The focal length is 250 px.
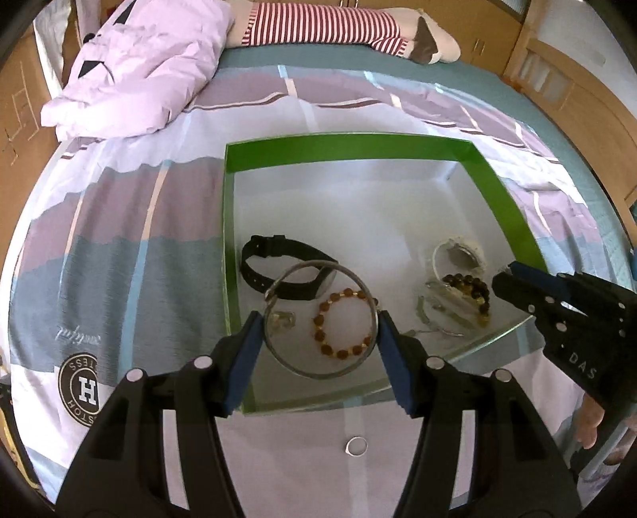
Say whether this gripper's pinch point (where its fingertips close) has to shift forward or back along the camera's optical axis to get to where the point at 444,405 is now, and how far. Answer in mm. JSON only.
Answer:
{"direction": "back", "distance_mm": 77}

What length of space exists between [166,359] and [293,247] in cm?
15.2

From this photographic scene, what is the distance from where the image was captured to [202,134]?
1.003 ft

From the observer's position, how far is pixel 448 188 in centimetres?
29.0

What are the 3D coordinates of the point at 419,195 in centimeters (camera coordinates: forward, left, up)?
(27.6, -12.3, 7.2)

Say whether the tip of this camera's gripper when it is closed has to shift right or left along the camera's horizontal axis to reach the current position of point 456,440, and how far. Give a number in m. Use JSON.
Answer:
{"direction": "right", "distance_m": 0.035}

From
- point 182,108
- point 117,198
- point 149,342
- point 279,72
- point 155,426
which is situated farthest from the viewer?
point 279,72

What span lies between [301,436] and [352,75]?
2.023ft

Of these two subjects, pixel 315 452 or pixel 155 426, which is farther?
pixel 315 452

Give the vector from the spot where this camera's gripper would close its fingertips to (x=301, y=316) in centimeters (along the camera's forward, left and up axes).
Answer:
(7.0, 1.4, -1.7)

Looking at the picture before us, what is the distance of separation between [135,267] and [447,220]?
1.163 feet

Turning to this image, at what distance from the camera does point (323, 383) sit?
176 millimetres

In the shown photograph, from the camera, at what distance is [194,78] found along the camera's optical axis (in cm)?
33.2

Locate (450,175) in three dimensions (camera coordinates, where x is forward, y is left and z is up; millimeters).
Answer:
(286, -178, 106)

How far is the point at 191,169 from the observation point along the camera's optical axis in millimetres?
269

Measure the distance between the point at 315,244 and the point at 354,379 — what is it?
128 millimetres

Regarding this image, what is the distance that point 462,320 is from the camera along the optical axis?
0.671 feet

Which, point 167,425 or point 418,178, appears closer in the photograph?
point 167,425

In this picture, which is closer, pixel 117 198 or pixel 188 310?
pixel 188 310

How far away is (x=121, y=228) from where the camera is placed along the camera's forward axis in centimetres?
21.7

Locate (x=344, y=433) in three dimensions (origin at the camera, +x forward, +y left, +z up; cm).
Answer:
(15.8, -2.1, -14.4)

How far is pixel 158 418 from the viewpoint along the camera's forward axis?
54 mm

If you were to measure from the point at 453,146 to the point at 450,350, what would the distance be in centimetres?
22.6

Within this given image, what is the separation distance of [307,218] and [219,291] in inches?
4.38

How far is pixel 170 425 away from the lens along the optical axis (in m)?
0.140

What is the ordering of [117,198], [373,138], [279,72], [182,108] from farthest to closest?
[279,72] → [182,108] → [117,198] → [373,138]

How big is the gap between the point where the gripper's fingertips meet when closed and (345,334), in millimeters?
76
